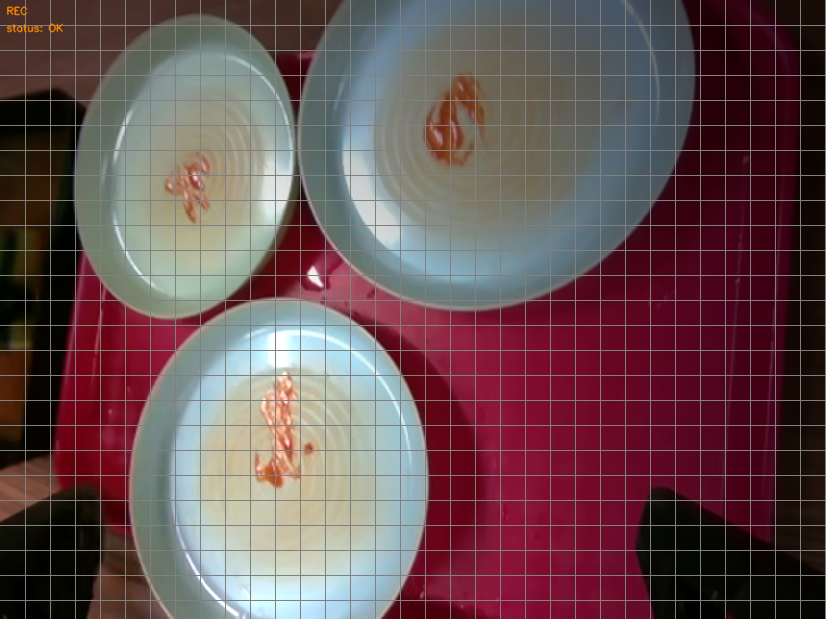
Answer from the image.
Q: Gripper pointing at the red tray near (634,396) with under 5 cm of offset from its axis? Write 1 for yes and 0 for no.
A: 0
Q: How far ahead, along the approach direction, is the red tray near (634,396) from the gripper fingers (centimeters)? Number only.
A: 13.1
